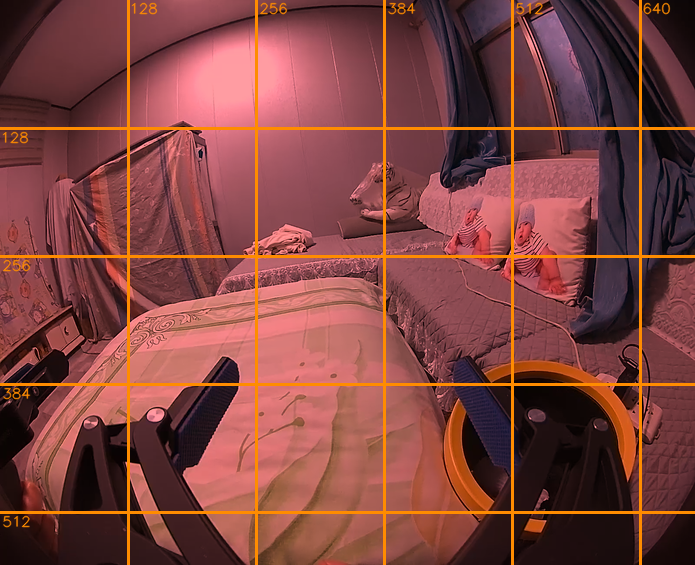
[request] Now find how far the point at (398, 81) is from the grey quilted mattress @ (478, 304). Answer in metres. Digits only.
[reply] 2.394
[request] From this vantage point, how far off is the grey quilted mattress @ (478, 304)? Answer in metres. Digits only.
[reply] 0.754
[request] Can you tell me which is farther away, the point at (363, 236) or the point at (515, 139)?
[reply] point at (363, 236)
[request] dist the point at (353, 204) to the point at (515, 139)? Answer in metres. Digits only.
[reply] 1.419
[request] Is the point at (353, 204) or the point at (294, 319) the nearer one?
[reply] point at (294, 319)
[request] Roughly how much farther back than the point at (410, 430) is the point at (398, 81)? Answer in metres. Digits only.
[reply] 1.775
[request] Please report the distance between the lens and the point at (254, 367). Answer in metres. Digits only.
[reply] 0.401
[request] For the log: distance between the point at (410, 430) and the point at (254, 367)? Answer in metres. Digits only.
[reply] 0.267
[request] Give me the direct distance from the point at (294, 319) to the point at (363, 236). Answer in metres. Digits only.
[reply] 1.686
